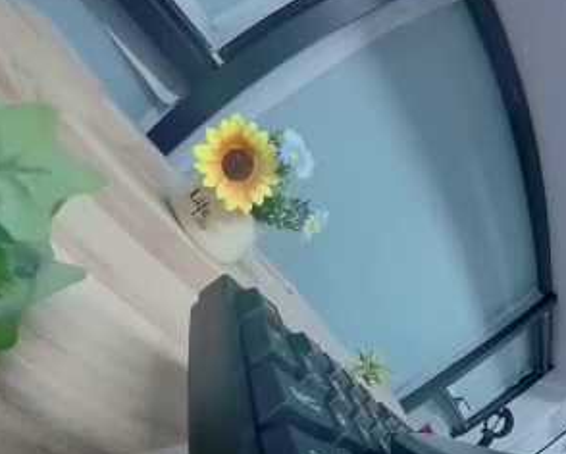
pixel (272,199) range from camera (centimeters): 34.5
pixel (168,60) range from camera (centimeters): 71.1
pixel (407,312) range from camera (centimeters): 113.7
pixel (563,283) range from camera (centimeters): 106.4
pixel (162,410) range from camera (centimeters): 14.4
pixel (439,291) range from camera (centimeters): 112.5
